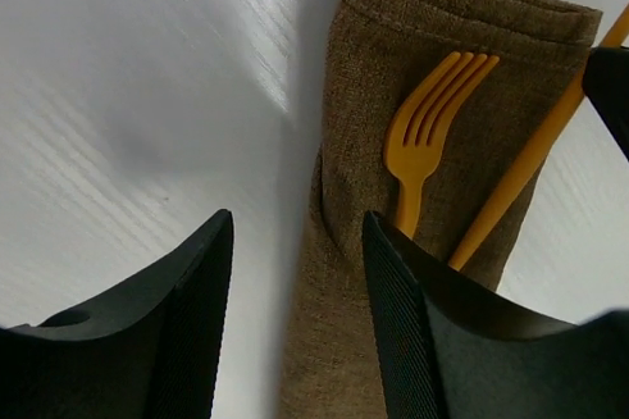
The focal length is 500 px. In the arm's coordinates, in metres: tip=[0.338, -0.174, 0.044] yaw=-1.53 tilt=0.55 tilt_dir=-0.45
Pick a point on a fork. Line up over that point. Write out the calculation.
Fork: at (422, 122)
Going straight down, the gripper lands at: (273, 184)
Error right in the image ≈ 0.043 m
Error up in the image ≈ 0.025 m
Image right, in the arm's axes = (cos(yaw), sin(yaw)) = (cos(-1.53), sin(-1.53)) = (0.041, -0.999)
Image up, in the arm's axes = (-sin(yaw), cos(yaw)) = (0.999, 0.041)
Move = error right * image right + error up * image up = 0.043 * (0.041, -0.999) + 0.025 * (0.999, 0.041) = (0.027, -0.042) m
Target = tip + move = (0.338, -0.174) + (0.027, -0.042) = (0.365, -0.216) m
Length of the move = sqrt(0.027^2 + (-0.042)^2) = 0.050 m
Lined up before the move (within 0.02 m)? 0.050 >= 0.02, so no
